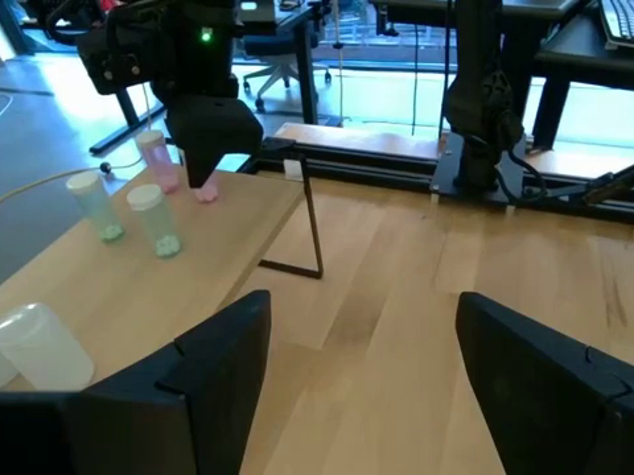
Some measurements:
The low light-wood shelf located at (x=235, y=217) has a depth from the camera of 410 millimetres.
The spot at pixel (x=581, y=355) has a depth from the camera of 71 millimetres.
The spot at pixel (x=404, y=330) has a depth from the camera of 468 millimetres.
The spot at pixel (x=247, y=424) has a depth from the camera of 89 millimetres.
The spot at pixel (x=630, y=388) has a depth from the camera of 60 millimetres.
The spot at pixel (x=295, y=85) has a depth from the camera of 3042 millimetres.
